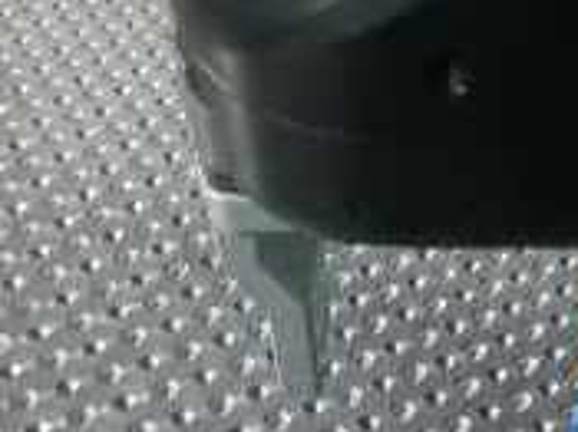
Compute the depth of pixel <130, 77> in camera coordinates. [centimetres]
51.1 cm
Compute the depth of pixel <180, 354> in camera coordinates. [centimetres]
36.7 cm
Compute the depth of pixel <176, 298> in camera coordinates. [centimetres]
38.7 cm
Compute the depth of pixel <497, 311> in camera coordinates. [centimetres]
39.6 cm
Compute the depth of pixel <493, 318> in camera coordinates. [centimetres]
39.4 cm
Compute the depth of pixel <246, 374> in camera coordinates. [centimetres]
35.9 cm
